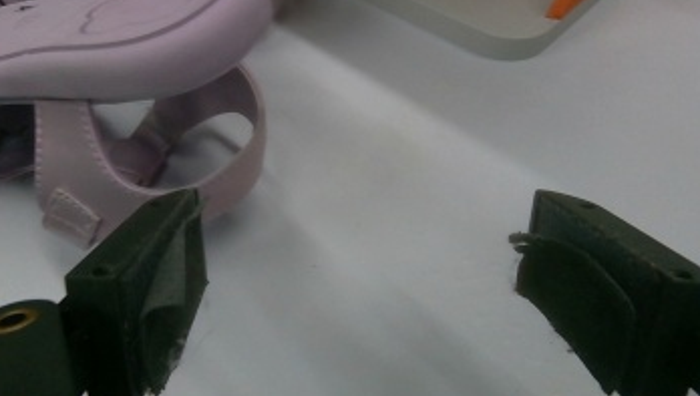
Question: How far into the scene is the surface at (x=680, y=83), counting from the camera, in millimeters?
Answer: 203

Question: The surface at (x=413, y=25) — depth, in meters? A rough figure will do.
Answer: 0.23

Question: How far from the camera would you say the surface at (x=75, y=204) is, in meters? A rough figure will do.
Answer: 0.12

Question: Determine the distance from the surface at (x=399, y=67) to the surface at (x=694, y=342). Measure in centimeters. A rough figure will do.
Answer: 16

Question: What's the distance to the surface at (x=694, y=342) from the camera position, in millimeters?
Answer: 69

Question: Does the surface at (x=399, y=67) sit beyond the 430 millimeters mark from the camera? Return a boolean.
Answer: False

